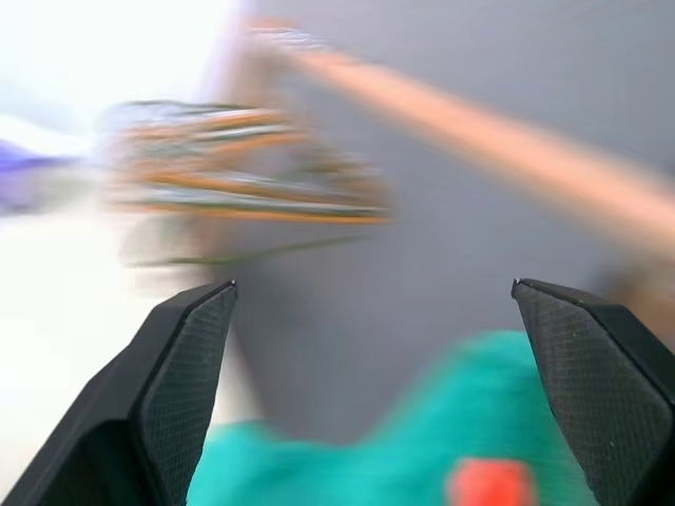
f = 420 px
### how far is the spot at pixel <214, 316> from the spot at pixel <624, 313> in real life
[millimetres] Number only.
80

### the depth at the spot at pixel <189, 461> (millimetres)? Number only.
74

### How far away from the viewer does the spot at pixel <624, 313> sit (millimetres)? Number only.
74

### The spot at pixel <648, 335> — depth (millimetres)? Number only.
69

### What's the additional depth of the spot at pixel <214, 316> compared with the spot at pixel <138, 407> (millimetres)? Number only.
31

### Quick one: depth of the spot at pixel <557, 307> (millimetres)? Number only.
86

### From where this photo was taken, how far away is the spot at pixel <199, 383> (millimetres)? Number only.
79

